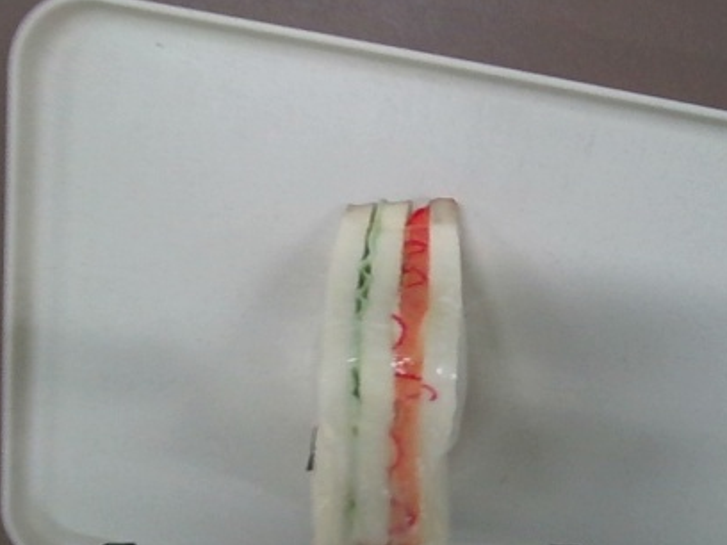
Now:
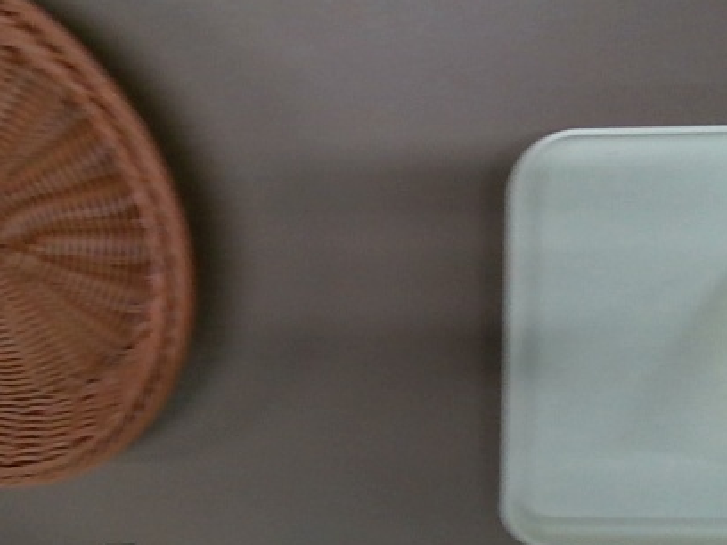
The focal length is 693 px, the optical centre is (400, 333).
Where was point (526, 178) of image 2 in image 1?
[44, 52]
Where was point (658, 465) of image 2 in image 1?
[216, 487]
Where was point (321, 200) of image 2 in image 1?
out of view
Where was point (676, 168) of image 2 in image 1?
[239, 80]
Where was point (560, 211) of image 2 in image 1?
[90, 110]
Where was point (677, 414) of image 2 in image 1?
[240, 421]
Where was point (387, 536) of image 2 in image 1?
out of view
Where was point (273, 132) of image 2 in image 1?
out of view
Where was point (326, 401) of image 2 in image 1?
out of view
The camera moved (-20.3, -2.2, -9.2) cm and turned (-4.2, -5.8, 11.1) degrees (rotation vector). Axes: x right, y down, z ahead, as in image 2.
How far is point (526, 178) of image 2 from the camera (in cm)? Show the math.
In image 1: (44, 52)
Lens distortion: small
Without the rotation = (44, 52) rotated by (4.2, 5.8, -11.1) degrees = (69, 74)
Parallax in x = 69 − 526 = -457 px
Pixels from centre = 69 − 400 = -331 px
Depth = (focal length × move right − pixels from centre × move ahead) ÷ parallax = (693 × (-20.3) − (-331) × (-9.2)) ÷ (-457) = (-14067.9 − 3045.2) ÷ (-457) = -17113.1 ÷ (-457) = 37.4 cm
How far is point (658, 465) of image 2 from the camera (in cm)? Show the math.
In image 1: (216, 487)
Lens distortion: small
Without the rotation = (216, 487) rotated by (4.2, 5.8, -11.1) degrees = (318, 457)
Parallax in x = 318 − 658 = -340 px
Pixels from centre = 318 − 400 = -82 px
Depth = (focal length × move right − pixels from centre × move ahead) ÷ parallax = (693 × (-20.3) − (-82) × (-9.2)) ÷ (-340) = (-14067.9 − 754.4) ÷ (-340) = -14822.3 ÷ (-340) = 43.6 cm
